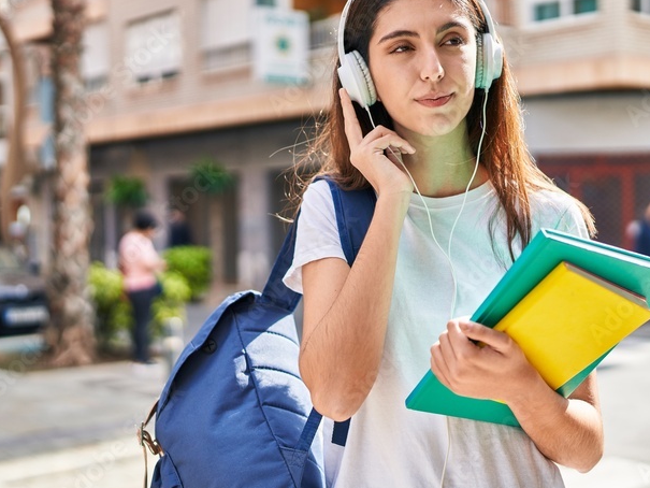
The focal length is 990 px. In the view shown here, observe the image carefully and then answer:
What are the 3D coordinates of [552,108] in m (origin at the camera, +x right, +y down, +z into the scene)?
(4.13, -2.47, 17.73)

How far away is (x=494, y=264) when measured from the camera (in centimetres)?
161

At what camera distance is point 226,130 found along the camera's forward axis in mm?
23959

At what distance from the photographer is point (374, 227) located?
149 centimetres

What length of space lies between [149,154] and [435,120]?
25606mm

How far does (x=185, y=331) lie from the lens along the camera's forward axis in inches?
574

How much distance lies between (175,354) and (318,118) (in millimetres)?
7392

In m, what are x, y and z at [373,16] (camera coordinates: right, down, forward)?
(0.08, -0.37, 1.62)

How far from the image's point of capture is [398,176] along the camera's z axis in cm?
153

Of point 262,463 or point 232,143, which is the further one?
point 232,143

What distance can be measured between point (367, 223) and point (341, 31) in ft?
1.18

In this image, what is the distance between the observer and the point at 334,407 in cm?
148

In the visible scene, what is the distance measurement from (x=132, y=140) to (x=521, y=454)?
2618 centimetres

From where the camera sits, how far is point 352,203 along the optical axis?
1596mm

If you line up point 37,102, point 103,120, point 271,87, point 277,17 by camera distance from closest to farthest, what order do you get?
point 277,17
point 271,87
point 103,120
point 37,102

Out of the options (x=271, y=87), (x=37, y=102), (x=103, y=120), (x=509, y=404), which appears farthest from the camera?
(x=37, y=102)

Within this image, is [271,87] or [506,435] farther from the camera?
[271,87]

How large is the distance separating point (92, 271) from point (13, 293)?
2.29m

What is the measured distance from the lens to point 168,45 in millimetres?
24587

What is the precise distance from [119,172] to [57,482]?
71.5ft

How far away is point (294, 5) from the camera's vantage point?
21.6 meters

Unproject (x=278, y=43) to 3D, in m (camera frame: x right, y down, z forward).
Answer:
(-0.83, -3.63, 18.08)

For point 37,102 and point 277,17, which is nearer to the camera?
point 277,17
